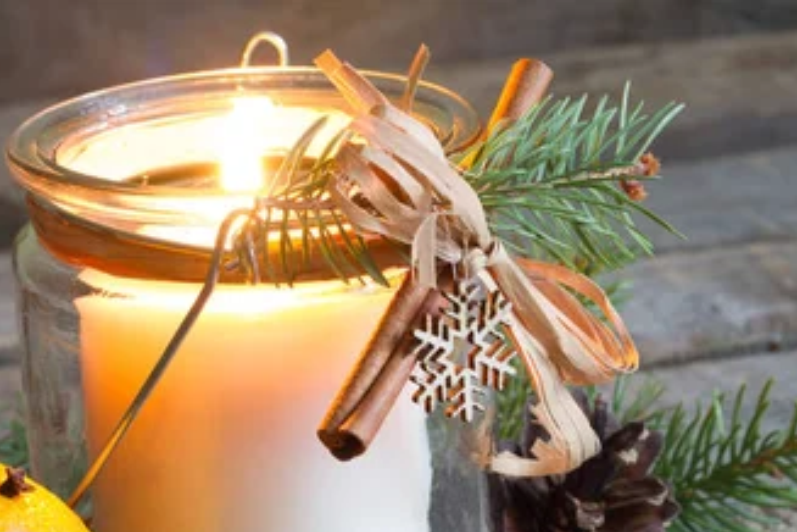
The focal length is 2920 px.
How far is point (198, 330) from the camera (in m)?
0.453
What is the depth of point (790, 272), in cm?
72.9
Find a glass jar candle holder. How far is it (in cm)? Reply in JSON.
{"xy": [242, 401], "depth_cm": 45.6}
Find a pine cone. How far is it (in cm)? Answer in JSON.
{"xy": [588, 528], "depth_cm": 52.7}
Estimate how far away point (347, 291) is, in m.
0.457
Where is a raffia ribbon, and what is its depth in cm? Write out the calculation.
Location: (471, 247)
Edges: (315, 62), (598, 447)
Size in the image = sqrt((598 - 315)**2 + (447 - 62)**2) = 478 px
True size ~ 7.4 cm
Distance = focal length * true size / size in the image = 2920 * 7.4 / 478 = 45.2 cm
